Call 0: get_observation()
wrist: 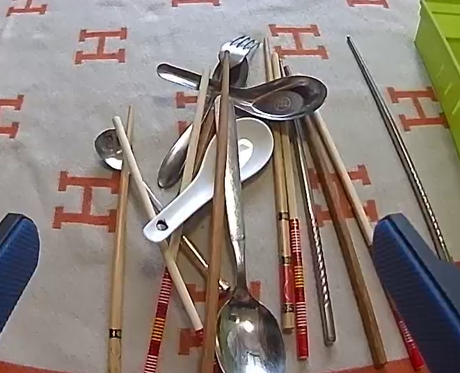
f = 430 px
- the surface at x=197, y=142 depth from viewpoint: 29.5 centimetres
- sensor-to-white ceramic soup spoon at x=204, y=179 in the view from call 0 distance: 28.3 centimetres
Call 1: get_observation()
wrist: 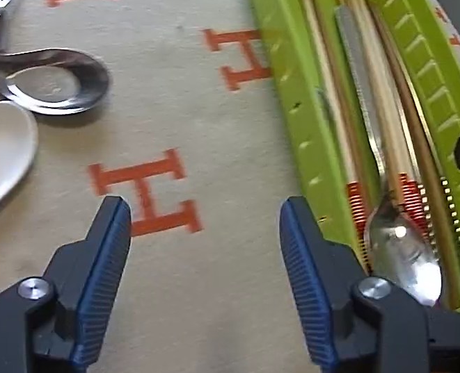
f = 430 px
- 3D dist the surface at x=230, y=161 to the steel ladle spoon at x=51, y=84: 10.6 centimetres
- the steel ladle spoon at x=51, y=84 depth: 21.3 centimetres
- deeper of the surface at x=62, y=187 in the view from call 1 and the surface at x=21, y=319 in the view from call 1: the surface at x=62, y=187 in the view from call 1
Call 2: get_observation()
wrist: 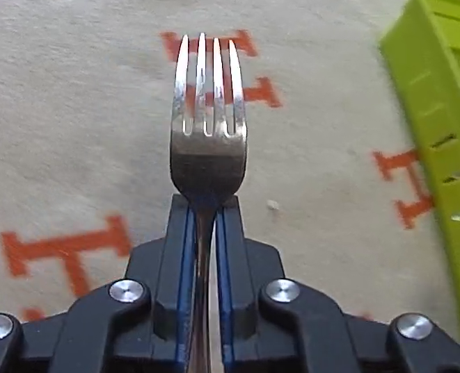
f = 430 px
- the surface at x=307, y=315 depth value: 7.7 centimetres
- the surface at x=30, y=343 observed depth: 7.3 centimetres
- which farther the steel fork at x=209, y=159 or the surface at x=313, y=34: the surface at x=313, y=34
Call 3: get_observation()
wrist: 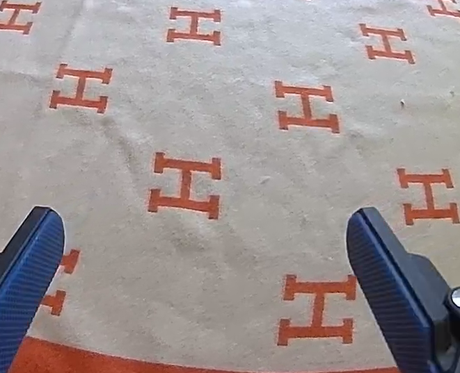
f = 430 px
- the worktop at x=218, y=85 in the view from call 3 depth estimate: 32.3 centimetres
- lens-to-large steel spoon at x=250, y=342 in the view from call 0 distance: 22.8 centimetres
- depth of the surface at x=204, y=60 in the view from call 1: 24.3 centimetres
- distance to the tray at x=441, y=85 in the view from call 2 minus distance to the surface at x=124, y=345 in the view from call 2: 12.8 centimetres
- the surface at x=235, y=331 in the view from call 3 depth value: 24.7 centimetres
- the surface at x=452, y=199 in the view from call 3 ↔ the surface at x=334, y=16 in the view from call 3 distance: 19.7 centimetres
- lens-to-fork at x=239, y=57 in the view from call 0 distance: 32.5 centimetres
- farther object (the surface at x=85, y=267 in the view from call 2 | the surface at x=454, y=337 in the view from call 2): the surface at x=454, y=337 in the view from call 2
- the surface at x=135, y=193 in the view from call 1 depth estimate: 21.0 centimetres
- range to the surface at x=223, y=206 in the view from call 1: 22.0 centimetres
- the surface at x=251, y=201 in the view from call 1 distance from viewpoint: 22.4 centimetres
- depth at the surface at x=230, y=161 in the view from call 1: 22.8 centimetres
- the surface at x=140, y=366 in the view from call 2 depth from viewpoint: 7.1 centimetres
